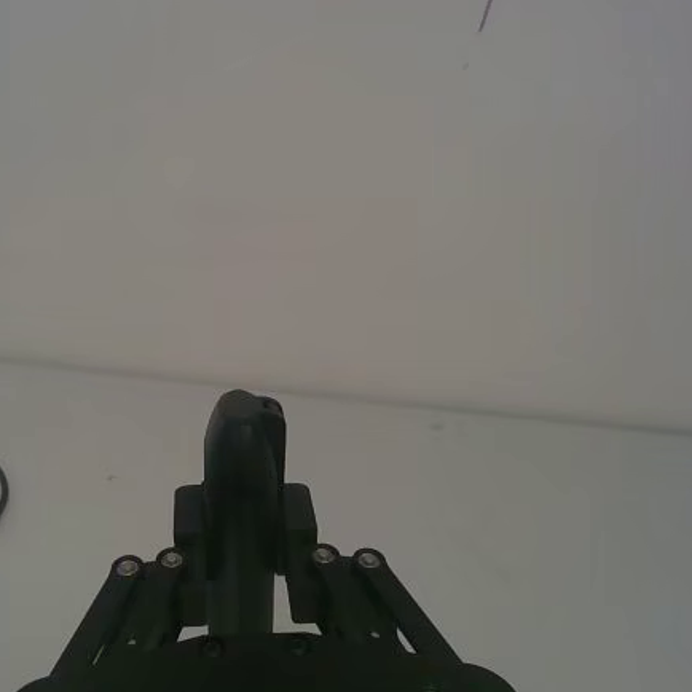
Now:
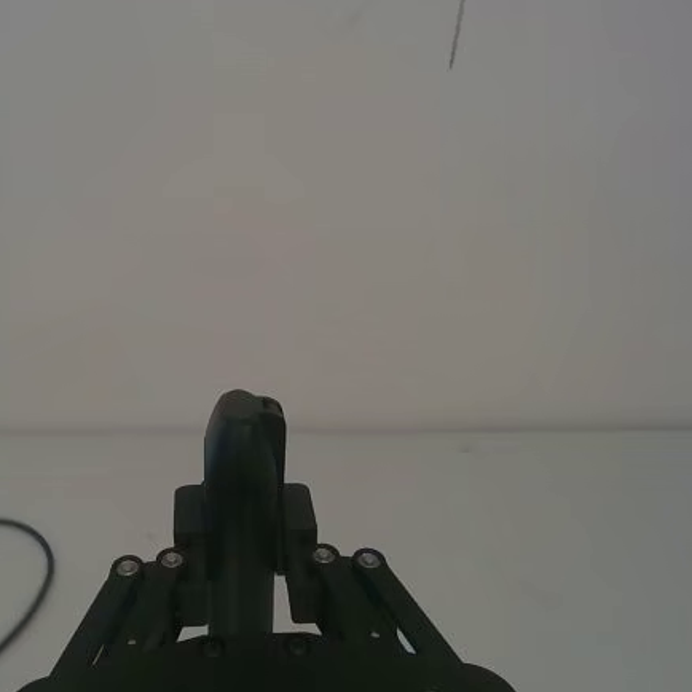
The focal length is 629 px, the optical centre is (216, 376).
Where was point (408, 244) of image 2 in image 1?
[408, 212]
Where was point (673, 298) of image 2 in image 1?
[656, 301]
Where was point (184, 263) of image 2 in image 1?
[176, 203]
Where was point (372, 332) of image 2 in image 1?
[358, 298]
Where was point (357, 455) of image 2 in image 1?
[330, 419]
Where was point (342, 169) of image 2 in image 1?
[351, 124]
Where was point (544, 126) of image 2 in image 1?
[561, 107]
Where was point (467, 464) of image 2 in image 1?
[438, 440]
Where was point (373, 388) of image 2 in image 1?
[352, 355]
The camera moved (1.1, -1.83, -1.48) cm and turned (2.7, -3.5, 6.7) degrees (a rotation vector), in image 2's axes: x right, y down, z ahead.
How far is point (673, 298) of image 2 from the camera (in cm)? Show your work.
In image 1: (656, 301)
Lens distortion: small
Corrected for the turn = (656, 301) rotated by (-2.7, 3.5, -6.7) degrees = (702, 273)
Disparity in x = 702 - 673 = 29 px
Pixels from centre = 702 - 216 = 486 px
Depth = (focal length · move right - pixels from centre · move ahead) / disparity = (629 · 1.1 - 486 · (-1.48)) / 29 = (691.9 - (-719.28)) / 29 = 1411.18 / 29 = 48.7 cm
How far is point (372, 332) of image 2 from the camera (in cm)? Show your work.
In image 1: (358, 298)
Lens distortion: small
Corrected for the turn = (358, 298) rotated by (-2.7, 3.5, -6.7) degrees = (390, 309)
Disparity in y = 309 - 332 = -23 px
Pixels from centre = 309 - 376 = -67 px
Depth = (focal length · move down - pixels from centre · move ahead) / disparity = (629 · (-1.83) - (-67) · (-1.48)) / (-23) = (-1151.07 - 99.16) / (-23) = -1250.23 / (-23) = 54.4 cm
